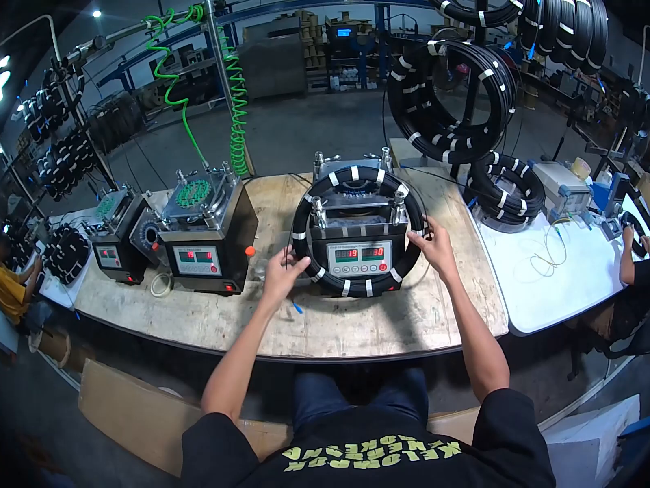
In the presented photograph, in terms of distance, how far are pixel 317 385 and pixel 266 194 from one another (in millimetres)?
738

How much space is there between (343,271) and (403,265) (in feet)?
0.473

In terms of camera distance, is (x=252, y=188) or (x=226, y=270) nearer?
(x=226, y=270)

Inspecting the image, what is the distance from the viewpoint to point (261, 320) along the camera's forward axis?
1.558 feet

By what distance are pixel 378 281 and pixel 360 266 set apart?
0.185ft

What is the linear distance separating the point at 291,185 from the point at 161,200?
582 mm

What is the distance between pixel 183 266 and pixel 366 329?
0.546 meters

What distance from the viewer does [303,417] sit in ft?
1.769

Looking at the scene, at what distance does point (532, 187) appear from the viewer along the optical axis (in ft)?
2.402

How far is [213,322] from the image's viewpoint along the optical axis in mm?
682

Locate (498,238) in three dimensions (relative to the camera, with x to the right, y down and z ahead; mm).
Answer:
(651, -11, 774)

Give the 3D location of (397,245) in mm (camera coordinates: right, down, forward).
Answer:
(171, 6, 571)

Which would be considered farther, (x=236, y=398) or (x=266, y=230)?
(x=266, y=230)

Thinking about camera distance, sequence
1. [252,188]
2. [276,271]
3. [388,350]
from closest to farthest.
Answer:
[276,271], [388,350], [252,188]

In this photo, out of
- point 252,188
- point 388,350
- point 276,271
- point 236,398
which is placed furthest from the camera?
point 252,188

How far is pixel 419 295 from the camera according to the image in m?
0.664

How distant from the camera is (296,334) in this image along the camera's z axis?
642 mm

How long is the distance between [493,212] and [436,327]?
1.576 ft

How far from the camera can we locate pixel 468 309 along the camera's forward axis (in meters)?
0.401

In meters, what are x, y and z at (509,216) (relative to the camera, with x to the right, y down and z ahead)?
(0.646, -0.084, 0.696)

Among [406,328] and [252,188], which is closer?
[406,328]

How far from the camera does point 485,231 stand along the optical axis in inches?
31.41

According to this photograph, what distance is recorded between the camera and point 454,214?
2.688 feet
